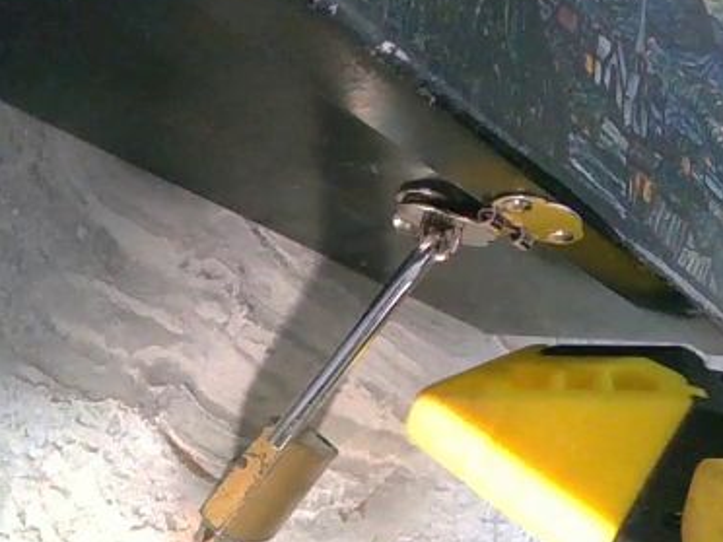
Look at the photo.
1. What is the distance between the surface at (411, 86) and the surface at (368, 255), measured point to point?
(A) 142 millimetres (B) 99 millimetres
(B)
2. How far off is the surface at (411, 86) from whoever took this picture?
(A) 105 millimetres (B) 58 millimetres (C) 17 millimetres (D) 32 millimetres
(A)
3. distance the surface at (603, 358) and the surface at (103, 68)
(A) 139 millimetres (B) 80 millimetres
(A)
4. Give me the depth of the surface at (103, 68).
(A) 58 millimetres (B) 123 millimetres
(B)
